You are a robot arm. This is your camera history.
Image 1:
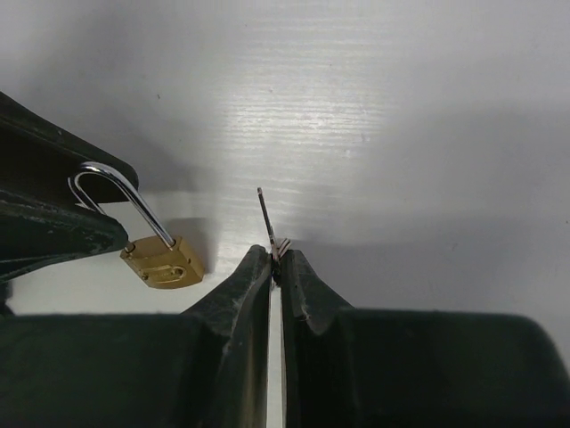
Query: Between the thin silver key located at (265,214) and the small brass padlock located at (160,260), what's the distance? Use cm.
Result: 5.3 cm
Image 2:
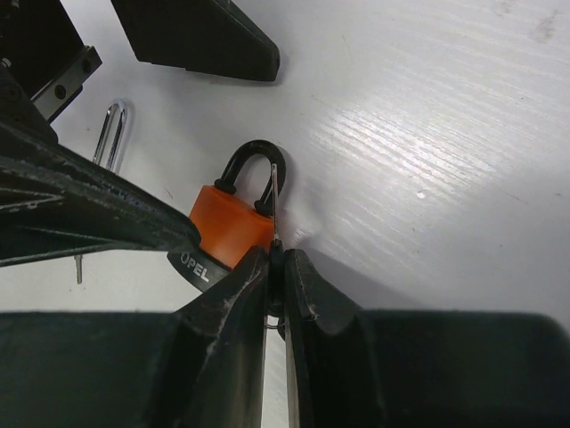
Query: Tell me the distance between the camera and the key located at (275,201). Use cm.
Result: 15.6 cm
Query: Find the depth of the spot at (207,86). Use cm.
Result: 18.5 cm
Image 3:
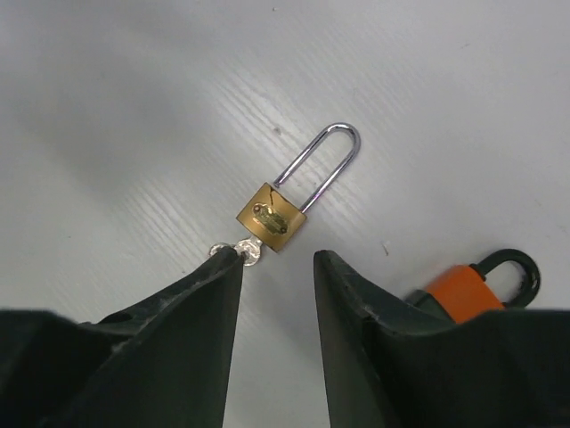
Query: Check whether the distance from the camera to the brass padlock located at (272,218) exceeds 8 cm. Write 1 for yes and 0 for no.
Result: 1
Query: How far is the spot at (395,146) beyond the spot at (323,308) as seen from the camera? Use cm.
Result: 7.7 cm
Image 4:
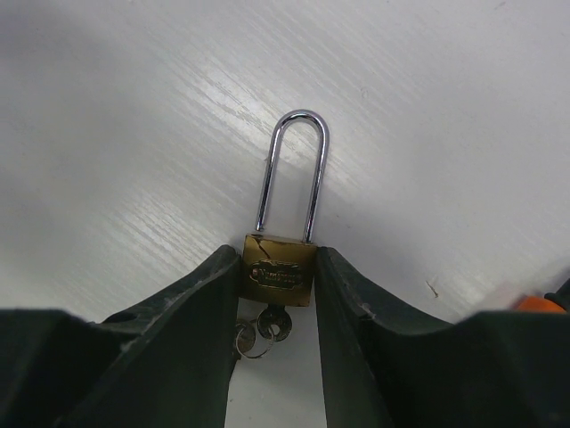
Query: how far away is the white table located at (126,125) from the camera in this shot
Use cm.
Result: 14.8 cm
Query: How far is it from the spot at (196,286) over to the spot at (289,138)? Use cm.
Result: 7.8 cm
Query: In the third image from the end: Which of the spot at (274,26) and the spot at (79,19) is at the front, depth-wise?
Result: the spot at (274,26)
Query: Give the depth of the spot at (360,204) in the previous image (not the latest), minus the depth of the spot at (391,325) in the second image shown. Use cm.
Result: 16.4 cm
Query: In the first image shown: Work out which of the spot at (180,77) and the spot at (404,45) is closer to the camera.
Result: the spot at (404,45)
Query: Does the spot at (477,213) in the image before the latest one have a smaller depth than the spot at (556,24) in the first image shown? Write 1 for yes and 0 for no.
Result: 0
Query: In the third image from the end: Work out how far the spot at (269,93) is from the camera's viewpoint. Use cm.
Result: 16.7 cm
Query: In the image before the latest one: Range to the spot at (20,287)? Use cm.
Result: 20.6 cm
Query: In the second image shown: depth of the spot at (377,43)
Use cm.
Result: 14.3 cm
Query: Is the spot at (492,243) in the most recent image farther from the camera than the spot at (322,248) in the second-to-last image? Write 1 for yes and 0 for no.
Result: 0
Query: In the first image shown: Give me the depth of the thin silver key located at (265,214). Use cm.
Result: 16.1 cm
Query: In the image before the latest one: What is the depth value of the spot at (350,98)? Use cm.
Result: 19.7 cm
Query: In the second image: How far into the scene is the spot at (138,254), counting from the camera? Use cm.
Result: 21.0 cm
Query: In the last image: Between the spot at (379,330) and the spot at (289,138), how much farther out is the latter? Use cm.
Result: 8.9 cm
